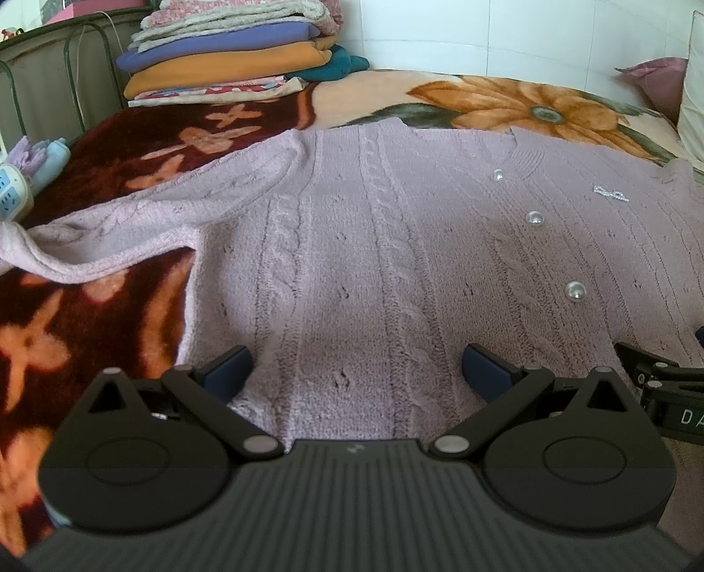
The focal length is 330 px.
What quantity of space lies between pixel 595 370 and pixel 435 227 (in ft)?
0.47

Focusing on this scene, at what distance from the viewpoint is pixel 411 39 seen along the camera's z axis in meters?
0.67

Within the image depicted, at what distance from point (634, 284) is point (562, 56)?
2.786ft

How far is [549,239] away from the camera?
18.9cm

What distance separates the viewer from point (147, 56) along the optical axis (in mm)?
468

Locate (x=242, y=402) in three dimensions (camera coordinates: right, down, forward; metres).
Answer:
(-0.047, 0.054, 0.121)

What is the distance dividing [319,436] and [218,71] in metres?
0.64

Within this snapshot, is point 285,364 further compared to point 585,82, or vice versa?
point 585,82

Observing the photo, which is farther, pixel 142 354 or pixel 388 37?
pixel 388 37

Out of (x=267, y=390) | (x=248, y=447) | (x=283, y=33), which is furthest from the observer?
(x=283, y=33)

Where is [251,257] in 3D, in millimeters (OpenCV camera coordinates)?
(-64, -9, 192)

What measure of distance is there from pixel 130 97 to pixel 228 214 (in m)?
0.60

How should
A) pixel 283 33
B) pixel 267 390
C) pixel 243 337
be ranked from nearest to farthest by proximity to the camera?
pixel 267 390
pixel 243 337
pixel 283 33

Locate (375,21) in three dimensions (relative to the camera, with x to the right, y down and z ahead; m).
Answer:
(0.048, -0.621, 0.636)

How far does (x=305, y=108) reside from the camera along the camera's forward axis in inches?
19.64

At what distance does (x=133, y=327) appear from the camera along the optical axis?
6.25 inches

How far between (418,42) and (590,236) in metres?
0.73

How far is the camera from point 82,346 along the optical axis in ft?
0.48

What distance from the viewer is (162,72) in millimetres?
495

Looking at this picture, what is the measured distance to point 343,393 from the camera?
0.13 m

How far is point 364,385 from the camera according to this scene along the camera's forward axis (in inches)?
5.17

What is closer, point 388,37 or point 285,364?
point 285,364

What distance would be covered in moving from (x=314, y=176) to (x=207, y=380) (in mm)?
221
